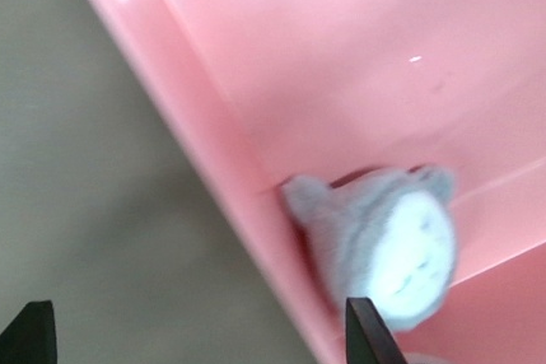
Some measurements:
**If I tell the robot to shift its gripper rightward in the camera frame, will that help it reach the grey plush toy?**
Yes.

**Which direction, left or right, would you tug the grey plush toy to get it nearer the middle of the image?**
Left.

